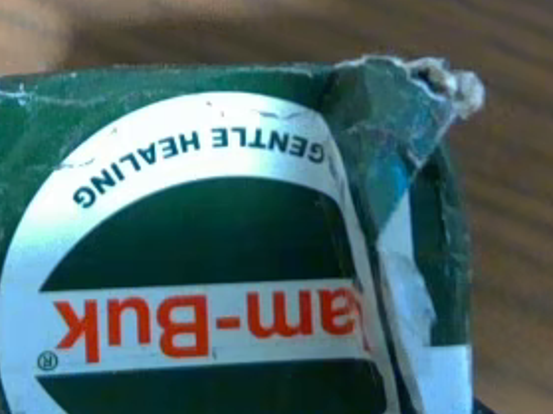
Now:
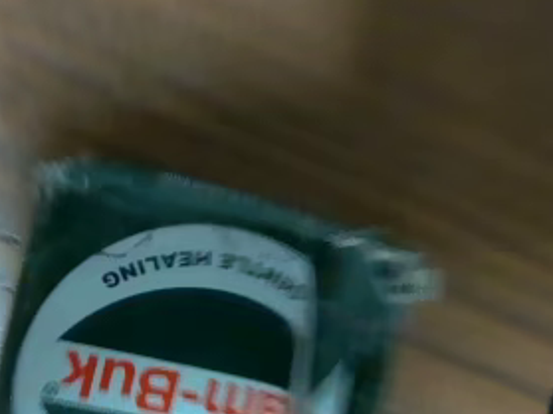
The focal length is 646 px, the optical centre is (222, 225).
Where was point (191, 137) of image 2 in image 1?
hidden
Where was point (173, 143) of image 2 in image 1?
hidden
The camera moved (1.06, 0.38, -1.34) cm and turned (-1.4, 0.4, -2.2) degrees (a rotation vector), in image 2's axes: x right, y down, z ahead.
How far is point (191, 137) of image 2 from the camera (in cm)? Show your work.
In image 1: hidden, so can't triangulate
Estimated depth ≈ 12.3 cm
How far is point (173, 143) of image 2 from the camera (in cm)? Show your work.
In image 1: hidden, so can't triangulate
Estimated depth ≈ 12.3 cm
